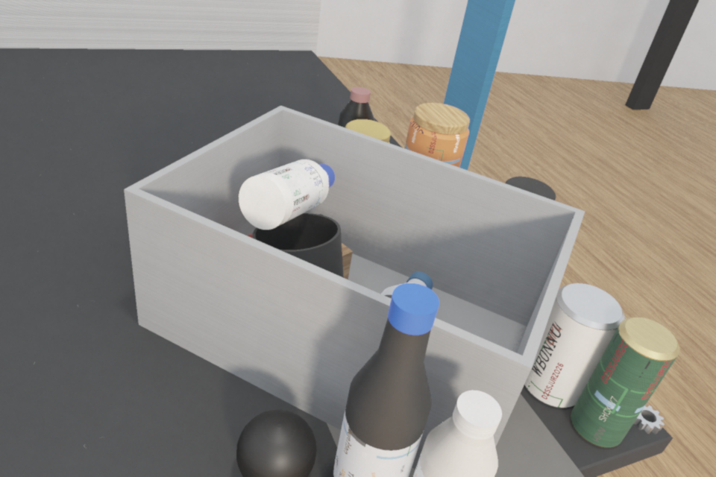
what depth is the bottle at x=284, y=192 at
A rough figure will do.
571 millimetres
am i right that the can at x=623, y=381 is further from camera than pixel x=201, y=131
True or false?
false
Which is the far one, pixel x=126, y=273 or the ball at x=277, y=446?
pixel x=126, y=273
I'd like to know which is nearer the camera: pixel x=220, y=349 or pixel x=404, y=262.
pixel x=220, y=349
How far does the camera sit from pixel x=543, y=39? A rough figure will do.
3623 millimetres
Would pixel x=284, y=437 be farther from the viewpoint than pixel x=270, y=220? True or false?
false
